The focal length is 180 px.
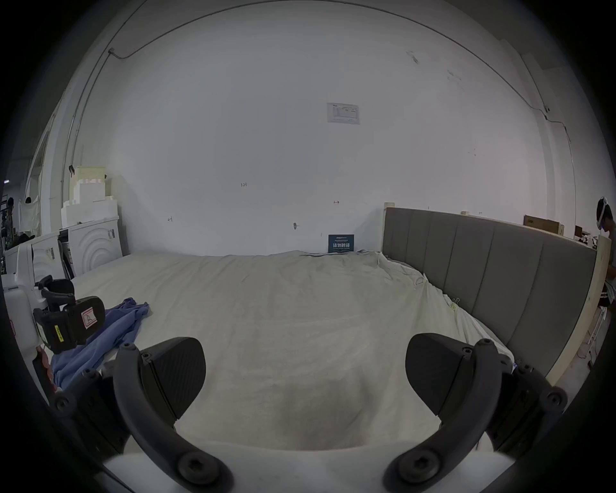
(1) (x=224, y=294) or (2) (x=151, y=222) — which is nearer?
(1) (x=224, y=294)

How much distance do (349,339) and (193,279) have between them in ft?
2.33

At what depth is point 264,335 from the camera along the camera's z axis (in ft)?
1.37

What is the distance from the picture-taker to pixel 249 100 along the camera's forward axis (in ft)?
3.17

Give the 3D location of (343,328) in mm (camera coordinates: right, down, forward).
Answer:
(93, 212, 442)

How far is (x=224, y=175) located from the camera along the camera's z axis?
1093 millimetres

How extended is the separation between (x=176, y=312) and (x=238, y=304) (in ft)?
0.71

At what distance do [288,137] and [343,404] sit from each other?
4.256ft

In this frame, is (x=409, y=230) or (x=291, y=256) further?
(x=291, y=256)

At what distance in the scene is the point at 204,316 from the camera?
47.0cm

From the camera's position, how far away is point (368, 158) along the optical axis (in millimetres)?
1096

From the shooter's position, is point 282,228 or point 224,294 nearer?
point 224,294

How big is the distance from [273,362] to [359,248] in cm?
102.7

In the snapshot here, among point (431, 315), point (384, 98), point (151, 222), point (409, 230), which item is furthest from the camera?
point (151, 222)

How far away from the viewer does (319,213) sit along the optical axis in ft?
3.87

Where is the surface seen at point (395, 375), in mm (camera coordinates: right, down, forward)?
(175, 257, 279)

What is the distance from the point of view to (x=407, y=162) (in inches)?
43.39

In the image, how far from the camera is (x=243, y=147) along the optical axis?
1.05 metres

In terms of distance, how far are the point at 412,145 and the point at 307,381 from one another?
149.0 cm

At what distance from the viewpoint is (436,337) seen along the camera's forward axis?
0.220 feet

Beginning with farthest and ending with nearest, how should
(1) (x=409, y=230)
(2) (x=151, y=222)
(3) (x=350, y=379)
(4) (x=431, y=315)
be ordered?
(2) (x=151, y=222)
(1) (x=409, y=230)
(4) (x=431, y=315)
(3) (x=350, y=379)

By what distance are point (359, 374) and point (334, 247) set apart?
0.97 metres

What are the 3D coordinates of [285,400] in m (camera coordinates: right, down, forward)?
(-0.040, 0.274, 0.249)
